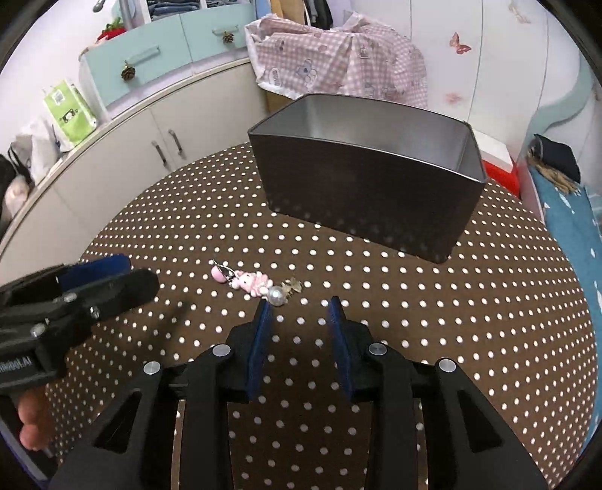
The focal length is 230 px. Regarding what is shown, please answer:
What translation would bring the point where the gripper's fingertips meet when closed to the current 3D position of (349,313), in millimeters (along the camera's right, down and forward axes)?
(29, -2, -2)

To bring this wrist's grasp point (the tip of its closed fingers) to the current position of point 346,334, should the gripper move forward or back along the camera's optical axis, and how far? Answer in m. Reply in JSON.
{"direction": "back", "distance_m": 0.042}

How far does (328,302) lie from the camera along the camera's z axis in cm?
13.3

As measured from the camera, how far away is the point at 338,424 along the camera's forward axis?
0.297 ft

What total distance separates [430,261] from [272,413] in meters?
0.134

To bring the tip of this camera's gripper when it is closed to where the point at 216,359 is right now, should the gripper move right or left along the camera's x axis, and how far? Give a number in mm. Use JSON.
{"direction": "left", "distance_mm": 29}

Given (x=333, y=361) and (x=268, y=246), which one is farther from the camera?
(x=268, y=246)

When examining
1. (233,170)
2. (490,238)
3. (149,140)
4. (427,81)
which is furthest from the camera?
(427,81)

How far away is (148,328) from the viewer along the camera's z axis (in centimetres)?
13.4

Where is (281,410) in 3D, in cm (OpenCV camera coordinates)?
(-0.8, 8.1, 9.9)

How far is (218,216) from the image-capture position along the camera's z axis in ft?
0.626

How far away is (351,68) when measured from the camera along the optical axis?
0.528 metres

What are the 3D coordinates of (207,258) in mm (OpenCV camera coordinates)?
(-66, 5, 164)

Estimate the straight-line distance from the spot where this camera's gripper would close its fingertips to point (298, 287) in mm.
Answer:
17

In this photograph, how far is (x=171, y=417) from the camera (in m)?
0.054

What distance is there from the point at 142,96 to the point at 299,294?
881mm

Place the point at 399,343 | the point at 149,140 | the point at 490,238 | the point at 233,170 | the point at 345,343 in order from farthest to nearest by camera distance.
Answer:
1. the point at 149,140
2. the point at 233,170
3. the point at 490,238
4. the point at 399,343
5. the point at 345,343

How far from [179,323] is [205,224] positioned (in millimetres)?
88

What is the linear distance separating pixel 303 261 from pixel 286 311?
3.6cm

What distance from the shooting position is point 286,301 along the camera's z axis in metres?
0.135

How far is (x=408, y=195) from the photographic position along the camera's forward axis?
0.365 ft

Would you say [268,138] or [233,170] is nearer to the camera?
[268,138]

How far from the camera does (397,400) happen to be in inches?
2.01

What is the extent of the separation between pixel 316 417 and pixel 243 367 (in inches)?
2.22

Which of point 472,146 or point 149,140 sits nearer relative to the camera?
point 472,146

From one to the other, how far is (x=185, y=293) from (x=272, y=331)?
0.070 meters

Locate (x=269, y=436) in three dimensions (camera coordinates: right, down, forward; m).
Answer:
(-0.014, 0.093, 0.090)
